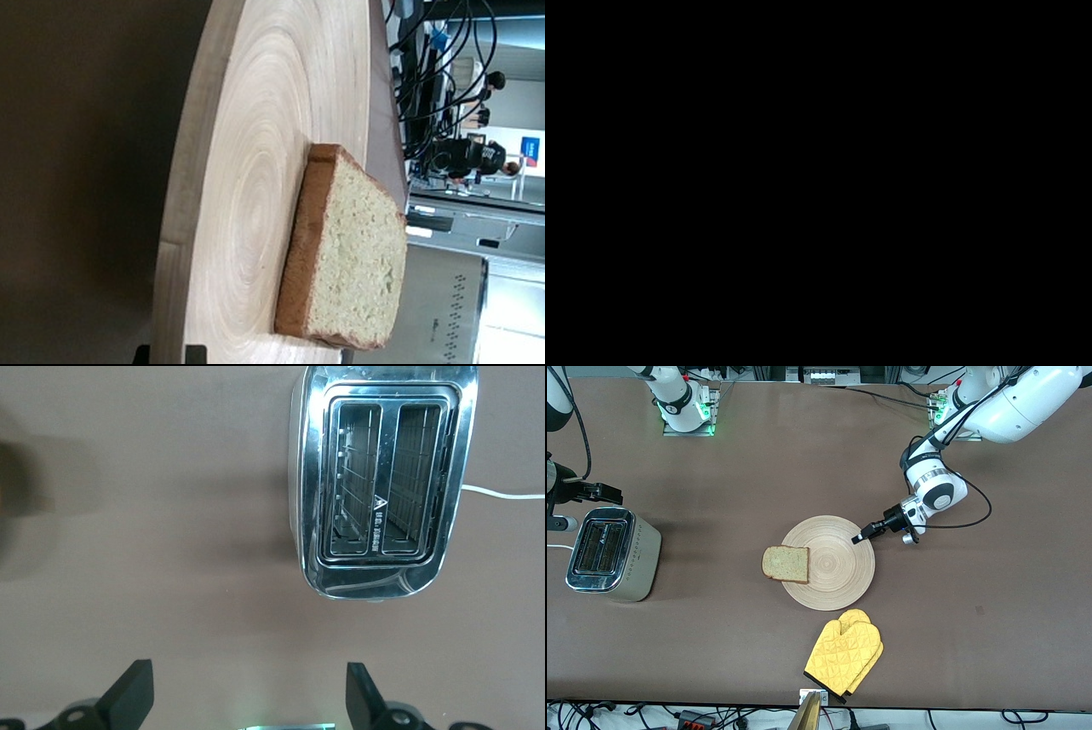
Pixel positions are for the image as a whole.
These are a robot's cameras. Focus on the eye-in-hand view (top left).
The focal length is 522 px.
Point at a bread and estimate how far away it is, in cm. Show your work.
Position in the image: (344, 249)
Edge pixels: (328, 345), (364, 173)
Size in pixels = sqrt((364 - 328)^2 + (345 - 173)^2) = 176 px
Real size: about 10.6 cm
Depth = focal length * real size / size in pixels = 522 * 10.6 / 176 = 31.4 cm
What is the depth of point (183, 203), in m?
0.119
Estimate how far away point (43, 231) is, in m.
0.176
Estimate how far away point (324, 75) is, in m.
0.296
